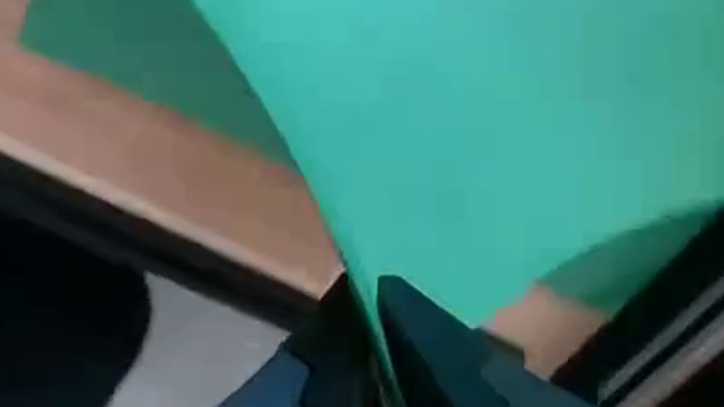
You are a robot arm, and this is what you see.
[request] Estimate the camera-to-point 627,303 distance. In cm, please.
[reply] Measured from the camera, point 627,303 is 24.5 cm away.
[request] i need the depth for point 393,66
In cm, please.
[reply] Relative to the camera, point 393,66 sits at a depth of 17.6 cm.
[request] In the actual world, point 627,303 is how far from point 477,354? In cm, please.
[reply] Point 627,303 and point 477,354 sit about 19.5 cm from each other.
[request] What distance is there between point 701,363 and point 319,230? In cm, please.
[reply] From point 701,363 to point 319,230 it is 16.7 cm.
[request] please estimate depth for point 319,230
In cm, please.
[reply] Point 319,230 is at a depth of 21.5 cm.
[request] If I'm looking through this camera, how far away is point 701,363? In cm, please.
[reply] Point 701,363 has a depth from the camera of 25.1 cm.
